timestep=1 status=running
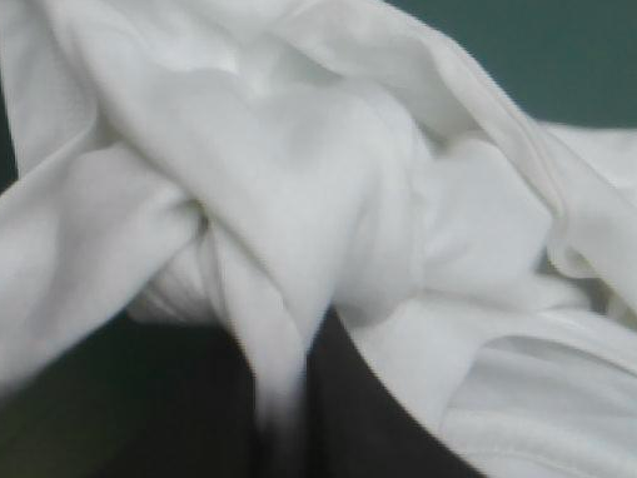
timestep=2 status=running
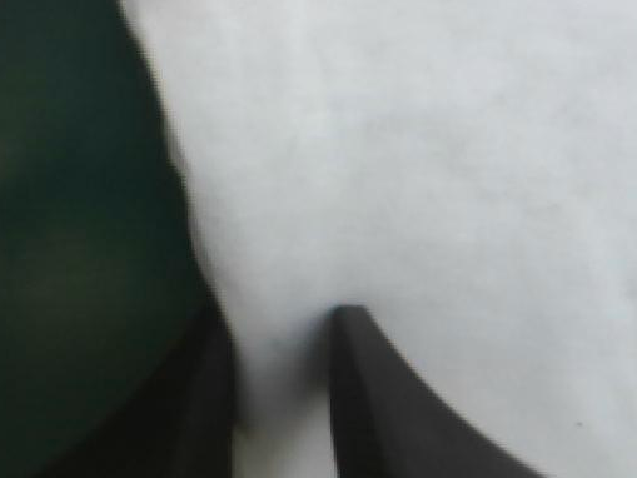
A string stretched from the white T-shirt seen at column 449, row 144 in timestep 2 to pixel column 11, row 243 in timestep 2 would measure seven centimetres.
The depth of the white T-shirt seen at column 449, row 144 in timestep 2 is eleven centimetres.
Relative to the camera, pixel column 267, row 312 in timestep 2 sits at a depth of eleven centimetres.
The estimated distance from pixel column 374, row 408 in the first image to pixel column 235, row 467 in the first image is two centimetres.
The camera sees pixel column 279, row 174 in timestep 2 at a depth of ten centimetres.
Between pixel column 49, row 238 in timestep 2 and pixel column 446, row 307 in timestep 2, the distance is seven centimetres.
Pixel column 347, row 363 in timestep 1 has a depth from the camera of nine centimetres.
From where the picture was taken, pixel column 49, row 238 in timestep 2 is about ten centimetres away.
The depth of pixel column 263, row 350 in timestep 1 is ten centimetres.
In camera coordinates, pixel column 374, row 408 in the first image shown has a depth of eight centimetres.
